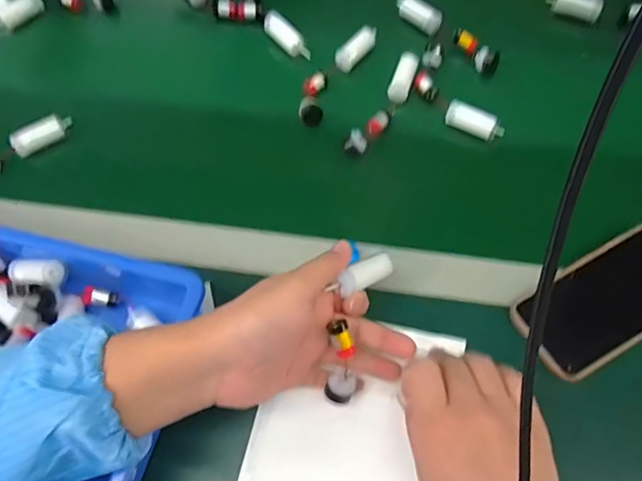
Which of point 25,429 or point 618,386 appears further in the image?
point 618,386

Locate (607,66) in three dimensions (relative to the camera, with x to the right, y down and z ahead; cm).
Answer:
(32.2, -19.5, 55.1)

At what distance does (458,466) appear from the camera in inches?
11.37

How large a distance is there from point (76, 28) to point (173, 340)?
2.384 feet

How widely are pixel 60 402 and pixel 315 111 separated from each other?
1.172 ft

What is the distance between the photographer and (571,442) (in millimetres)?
366

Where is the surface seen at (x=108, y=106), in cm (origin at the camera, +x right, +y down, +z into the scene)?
(-39.5, -24.8, 93.6)

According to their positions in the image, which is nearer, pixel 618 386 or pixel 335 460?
pixel 335 460

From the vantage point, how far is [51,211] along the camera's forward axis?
511 millimetres

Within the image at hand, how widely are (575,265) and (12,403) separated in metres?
0.421

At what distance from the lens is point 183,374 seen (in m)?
0.279

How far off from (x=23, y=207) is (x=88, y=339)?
0.289m

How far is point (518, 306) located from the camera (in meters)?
0.402

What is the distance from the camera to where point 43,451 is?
258mm

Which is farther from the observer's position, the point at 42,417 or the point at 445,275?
the point at 445,275

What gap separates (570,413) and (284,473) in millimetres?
230

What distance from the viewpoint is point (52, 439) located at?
257mm

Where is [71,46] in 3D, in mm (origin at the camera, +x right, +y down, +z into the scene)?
(-406, -316, 825)

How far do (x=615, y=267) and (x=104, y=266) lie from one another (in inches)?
17.26

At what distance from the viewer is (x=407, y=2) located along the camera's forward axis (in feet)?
1.866

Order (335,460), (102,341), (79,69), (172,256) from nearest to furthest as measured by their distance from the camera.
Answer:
(102,341), (335,460), (172,256), (79,69)

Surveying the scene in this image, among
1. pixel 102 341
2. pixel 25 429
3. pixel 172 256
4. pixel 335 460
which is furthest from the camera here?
pixel 172 256

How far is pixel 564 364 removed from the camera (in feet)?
1.240
